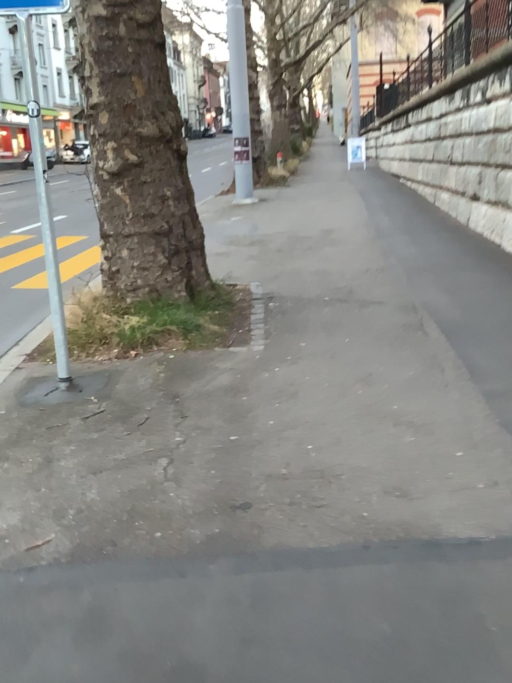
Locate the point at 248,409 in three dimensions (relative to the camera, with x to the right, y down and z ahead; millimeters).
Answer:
(-39, 379, 4257)

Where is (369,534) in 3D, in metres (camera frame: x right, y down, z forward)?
(0.43, 0.72, 2.86)

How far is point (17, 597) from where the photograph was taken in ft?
8.77

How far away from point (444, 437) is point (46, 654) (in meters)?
2.05

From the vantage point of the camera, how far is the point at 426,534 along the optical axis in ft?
9.23

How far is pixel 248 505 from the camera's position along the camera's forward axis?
318 centimetres

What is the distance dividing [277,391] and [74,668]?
241 cm

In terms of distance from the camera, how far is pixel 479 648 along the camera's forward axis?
2.19 meters

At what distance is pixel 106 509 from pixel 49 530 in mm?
247

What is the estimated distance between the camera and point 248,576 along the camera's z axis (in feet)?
8.75

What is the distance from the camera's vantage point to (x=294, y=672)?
216 cm

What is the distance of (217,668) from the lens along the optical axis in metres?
2.21

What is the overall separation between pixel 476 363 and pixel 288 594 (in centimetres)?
248

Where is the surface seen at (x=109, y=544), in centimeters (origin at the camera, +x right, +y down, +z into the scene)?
(-56, 78, 298)

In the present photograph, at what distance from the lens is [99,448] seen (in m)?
3.87

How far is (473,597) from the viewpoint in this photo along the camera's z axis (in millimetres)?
2411
